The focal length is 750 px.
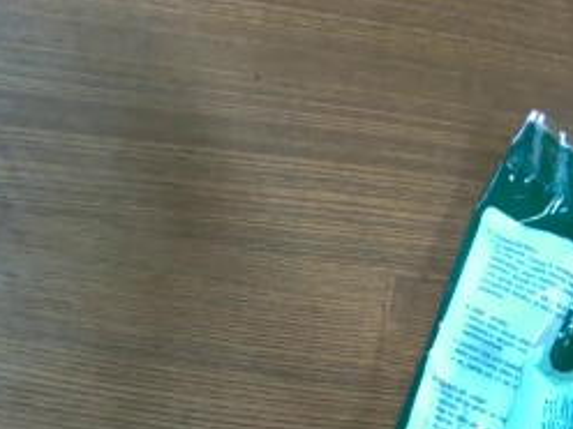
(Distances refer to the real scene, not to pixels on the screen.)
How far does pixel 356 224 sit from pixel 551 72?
11.7cm

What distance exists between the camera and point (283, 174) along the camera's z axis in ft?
1.07

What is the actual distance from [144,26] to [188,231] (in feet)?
0.30

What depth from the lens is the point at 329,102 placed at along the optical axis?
33.3cm

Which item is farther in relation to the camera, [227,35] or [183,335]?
[227,35]

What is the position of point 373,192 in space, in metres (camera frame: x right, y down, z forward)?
(0.038, -0.009, 0.328)

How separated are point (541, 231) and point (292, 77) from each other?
0.13 meters

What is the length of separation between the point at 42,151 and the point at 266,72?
0.10m

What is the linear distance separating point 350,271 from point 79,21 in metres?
0.16

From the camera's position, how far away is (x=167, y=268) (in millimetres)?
315

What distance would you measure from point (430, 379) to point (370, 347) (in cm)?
3.0

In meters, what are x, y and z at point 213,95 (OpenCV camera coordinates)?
(-0.031, -0.050, 0.328)

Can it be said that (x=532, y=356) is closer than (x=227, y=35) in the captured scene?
Yes

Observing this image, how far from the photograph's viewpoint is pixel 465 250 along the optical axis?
1.044 ft

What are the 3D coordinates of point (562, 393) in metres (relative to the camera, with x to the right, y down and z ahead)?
(0.108, 0.070, 0.283)

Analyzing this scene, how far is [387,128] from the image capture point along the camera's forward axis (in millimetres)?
334

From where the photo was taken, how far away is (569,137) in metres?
0.34

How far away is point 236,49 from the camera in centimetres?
33.2

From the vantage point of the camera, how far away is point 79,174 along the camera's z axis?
31.7 centimetres

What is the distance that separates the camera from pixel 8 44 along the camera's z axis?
1.058ft

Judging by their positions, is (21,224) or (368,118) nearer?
(21,224)
